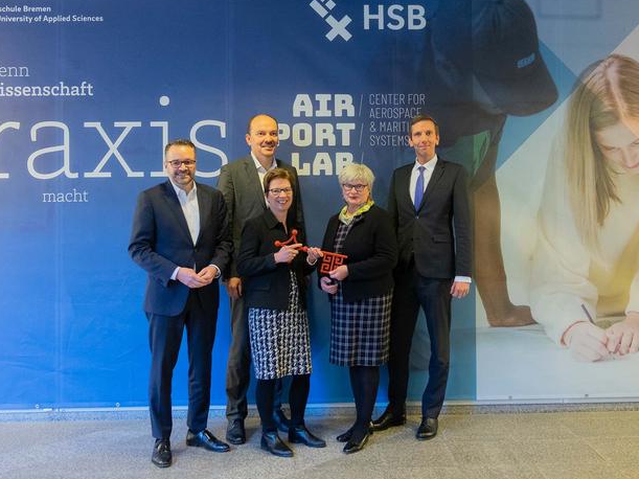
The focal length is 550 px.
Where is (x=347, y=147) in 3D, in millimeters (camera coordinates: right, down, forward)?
(195, -635, 3798)

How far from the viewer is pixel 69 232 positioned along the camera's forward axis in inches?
148

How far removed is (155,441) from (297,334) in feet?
3.48

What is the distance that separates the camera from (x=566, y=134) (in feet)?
12.6

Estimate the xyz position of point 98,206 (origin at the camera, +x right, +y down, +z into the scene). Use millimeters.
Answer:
(-1516, -227, 3749)

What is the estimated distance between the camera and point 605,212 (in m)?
3.85

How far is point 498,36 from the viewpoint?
381 centimetres

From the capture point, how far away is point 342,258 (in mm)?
2944

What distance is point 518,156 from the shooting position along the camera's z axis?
3.82 metres

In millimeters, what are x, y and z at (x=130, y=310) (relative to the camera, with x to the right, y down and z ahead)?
(-1305, 486, 3779)

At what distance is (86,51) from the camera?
3742 mm

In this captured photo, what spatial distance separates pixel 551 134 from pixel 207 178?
241 cm

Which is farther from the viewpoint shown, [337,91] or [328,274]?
[337,91]

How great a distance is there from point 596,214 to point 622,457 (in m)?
1.59

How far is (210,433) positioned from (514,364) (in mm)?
2101

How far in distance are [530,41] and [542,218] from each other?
1238 mm

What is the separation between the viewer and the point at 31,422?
3753 mm

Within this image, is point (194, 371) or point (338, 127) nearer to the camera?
point (194, 371)

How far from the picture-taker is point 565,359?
386 cm

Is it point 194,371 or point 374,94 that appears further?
point 374,94

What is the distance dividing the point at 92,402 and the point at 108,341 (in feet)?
1.41
